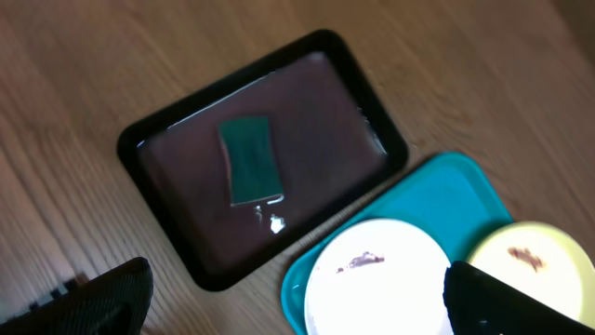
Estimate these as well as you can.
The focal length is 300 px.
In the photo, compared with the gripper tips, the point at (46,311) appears lower.
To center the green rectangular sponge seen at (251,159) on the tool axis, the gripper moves 5 cm to the left and 7 cm down.
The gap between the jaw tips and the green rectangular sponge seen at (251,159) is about 26 cm.
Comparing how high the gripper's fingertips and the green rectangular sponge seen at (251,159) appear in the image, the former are lower.
